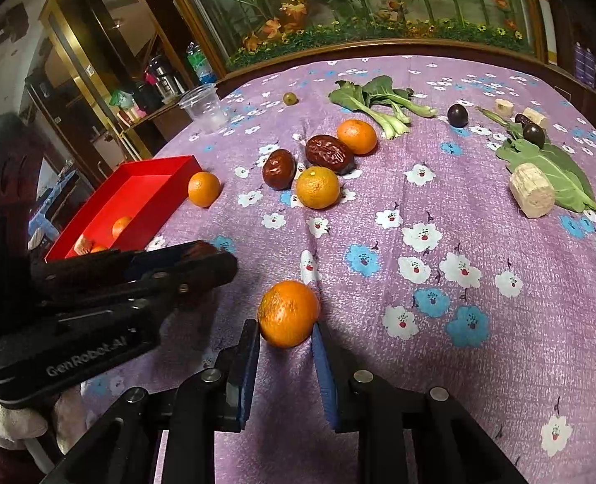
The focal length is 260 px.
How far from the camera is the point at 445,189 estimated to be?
16.9cm

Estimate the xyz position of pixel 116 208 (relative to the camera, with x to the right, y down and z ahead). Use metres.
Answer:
(-0.297, -0.062, 0.338)

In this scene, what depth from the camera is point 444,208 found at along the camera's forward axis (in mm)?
159

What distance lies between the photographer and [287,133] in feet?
1.010

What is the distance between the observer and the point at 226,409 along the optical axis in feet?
0.213

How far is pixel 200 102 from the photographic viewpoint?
0.385m

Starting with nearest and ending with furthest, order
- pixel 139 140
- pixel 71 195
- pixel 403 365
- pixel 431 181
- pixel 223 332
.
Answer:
pixel 403 365 → pixel 223 332 → pixel 431 181 → pixel 139 140 → pixel 71 195

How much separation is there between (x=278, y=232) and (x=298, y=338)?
0.313 ft

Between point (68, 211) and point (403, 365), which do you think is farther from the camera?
point (68, 211)

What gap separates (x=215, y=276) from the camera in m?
0.128

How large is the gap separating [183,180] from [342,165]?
0.185 meters

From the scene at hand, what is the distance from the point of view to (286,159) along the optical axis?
21.7cm

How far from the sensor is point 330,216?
7.33 inches

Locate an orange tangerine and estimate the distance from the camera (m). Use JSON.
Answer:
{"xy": [288, 313], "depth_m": 0.112}

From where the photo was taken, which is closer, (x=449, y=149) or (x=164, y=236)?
(x=449, y=149)

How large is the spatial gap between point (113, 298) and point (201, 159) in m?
0.315

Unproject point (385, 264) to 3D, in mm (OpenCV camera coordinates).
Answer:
(52, 13, 146)

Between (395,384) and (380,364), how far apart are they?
0.013 m
